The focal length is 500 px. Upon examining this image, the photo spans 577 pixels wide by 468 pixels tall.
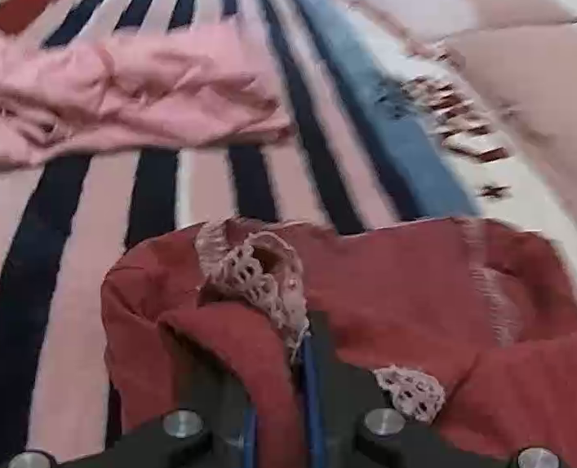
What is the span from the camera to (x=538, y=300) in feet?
1.04

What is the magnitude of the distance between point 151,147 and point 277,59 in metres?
0.28

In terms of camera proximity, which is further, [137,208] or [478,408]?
[137,208]

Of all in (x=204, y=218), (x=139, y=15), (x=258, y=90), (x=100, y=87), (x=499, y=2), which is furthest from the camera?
(x=499, y=2)

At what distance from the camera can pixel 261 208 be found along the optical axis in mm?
354

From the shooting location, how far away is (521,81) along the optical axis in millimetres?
600

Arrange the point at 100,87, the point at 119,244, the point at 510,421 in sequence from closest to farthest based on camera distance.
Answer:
the point at 510,421
the point at 119,244
the point at 100,87

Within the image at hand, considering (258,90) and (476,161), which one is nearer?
(258,90)

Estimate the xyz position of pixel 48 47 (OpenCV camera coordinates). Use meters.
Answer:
(-0.267, -0.203, 0.481)

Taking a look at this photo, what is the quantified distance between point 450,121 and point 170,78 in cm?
33.8

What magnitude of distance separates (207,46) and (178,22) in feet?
0.77

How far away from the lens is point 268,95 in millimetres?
417

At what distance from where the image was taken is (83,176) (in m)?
0.33

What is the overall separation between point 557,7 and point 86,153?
0.94 m

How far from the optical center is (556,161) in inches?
19.76

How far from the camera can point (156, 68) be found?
392mm

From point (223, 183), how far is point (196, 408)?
291 millimetres

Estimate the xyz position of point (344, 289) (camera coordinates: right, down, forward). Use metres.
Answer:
(0.032, 0.032, 0.287)

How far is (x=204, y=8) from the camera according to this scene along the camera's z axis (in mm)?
701

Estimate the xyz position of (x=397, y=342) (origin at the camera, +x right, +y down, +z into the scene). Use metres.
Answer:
(0.036, 0.036, 0.161)

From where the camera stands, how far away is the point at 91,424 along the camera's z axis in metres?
0.20

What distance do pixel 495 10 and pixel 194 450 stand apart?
3.083 feet

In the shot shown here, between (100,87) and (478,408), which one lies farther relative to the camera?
(100,87)
